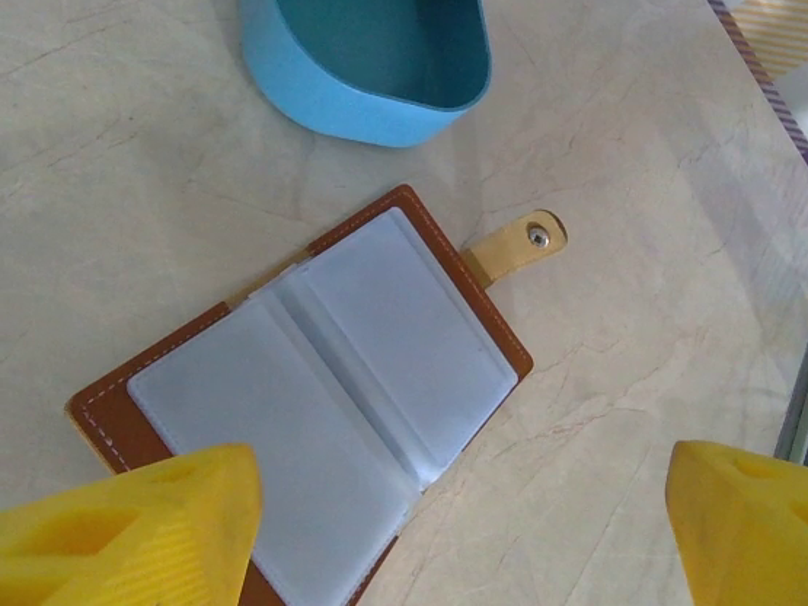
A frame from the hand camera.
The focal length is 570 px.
Horizontal side of the brown leather wallet located at (102, 410) where the fingertips appear: right
In this picture, the brown leather wallet located at (102, 410) is positioned, with respect to the blue tray located at (364, 58), to the left.
toward the brown leather wallet located at (102, 410), the camera-relative depth direction for the blue tray located at (364, 58): closer
The way the brown leather wallet located at (102, 410) must go, vertically in the frame, to land at the blue tray located at (364, 58) is up.
